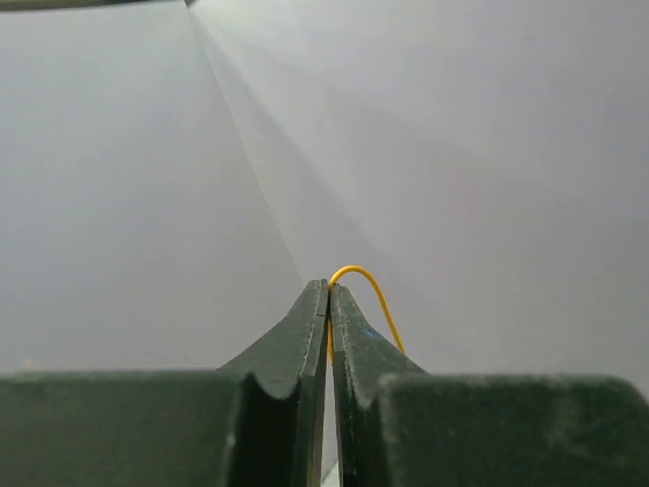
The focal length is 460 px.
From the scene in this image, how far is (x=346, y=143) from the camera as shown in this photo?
0.751 meters

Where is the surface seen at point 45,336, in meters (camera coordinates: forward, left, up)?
(0.589, 0.358, -0.119)

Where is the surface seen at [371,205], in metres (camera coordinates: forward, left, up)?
(0.782, -0.081, 0.066)

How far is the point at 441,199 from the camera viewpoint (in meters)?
0.696

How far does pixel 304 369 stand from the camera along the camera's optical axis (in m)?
0.080

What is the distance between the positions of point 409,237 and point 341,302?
66.1 centimetres

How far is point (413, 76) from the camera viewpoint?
62.3 cm

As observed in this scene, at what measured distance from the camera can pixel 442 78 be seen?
0.600 metres

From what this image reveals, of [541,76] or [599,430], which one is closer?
[599,430]

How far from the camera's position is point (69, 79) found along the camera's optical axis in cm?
66.2

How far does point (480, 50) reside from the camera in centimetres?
55.8

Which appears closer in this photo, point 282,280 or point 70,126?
point 70,126

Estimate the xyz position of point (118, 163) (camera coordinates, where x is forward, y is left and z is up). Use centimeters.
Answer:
(70.2, 31.7, 12.3)

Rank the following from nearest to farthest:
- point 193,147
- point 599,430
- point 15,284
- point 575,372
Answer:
point 599,430 < point 15,284 < point 575,372 < point 193,147

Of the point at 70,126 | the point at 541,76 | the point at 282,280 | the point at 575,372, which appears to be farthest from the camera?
the point at 282,280

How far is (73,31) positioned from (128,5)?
0.117m

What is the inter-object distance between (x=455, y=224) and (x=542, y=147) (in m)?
0.178

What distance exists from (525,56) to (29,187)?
648 mm

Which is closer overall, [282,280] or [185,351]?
[185,351]

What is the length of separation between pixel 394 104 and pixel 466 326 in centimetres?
39.5

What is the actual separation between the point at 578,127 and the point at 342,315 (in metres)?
0.544

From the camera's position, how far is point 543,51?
520mm

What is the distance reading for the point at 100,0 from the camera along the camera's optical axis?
3.327 m
